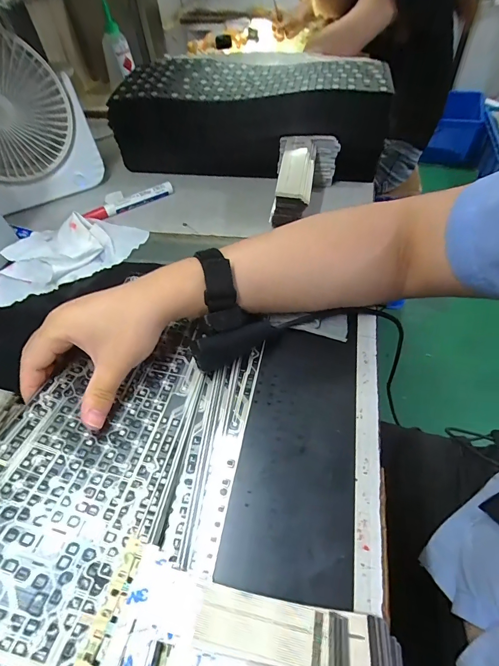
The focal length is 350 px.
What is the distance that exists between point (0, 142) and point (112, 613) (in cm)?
54.1

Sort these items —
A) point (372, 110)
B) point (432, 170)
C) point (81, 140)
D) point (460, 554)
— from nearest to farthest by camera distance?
1. point (460, 554)
2. point (372, 110)
3. point (81, 140)
4. point (432, 170)

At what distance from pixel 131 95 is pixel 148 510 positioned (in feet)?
1.70

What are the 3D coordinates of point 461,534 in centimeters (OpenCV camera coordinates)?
(22.5, 21.4, 37.6)

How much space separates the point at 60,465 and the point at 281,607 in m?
0.17

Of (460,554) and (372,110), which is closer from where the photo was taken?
(460,554)

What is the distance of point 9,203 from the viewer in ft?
1.66

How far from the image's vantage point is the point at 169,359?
32.5cm

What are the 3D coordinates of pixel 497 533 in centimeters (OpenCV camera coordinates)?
(23.9, 19.3, 34.0)

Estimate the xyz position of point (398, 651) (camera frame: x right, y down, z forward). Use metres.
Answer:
(0.084, 0.180, 0.199)

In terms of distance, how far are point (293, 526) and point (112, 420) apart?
15.8 cm

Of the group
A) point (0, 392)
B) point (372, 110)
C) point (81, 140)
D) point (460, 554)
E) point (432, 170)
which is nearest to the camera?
point (0, 392)

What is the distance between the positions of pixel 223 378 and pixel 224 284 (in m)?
0.08

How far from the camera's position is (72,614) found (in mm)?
196

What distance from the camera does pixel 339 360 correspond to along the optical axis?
0.32 m

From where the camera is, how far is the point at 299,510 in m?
0.25

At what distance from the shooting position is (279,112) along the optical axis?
45.7 centimetres

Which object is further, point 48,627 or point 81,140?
point 81,140

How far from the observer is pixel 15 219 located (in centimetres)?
52.4

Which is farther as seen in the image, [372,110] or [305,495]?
[372,110]

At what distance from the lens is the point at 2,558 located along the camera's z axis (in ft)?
0.68

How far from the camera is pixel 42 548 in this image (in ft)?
0.70

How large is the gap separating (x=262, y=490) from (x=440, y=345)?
0.56m
